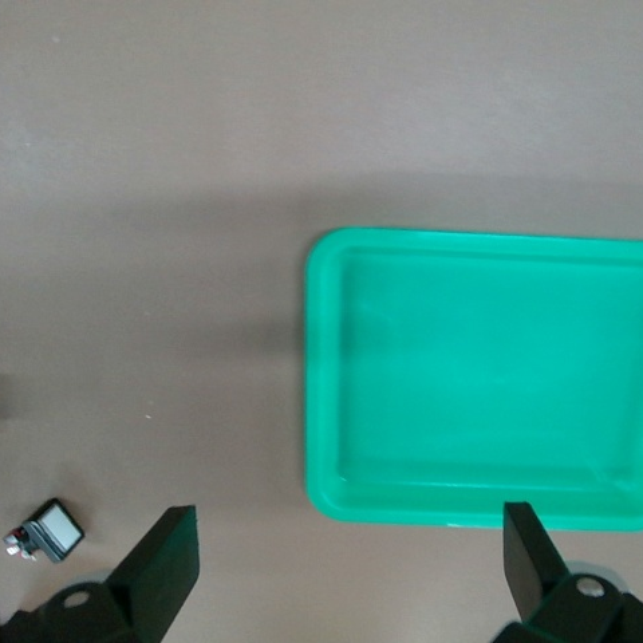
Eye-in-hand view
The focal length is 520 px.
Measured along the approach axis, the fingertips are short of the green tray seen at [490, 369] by 29 centimeters.
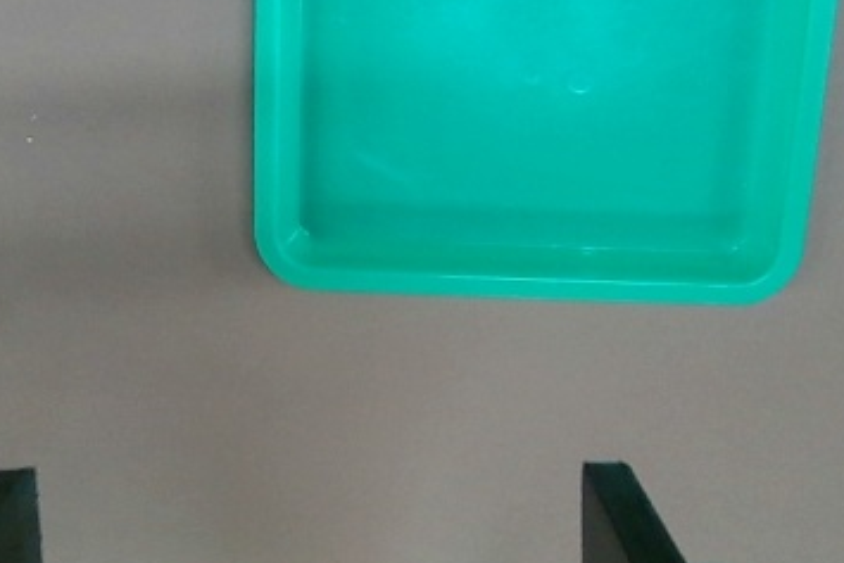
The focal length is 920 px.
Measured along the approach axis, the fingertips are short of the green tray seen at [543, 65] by 41 centimeters.
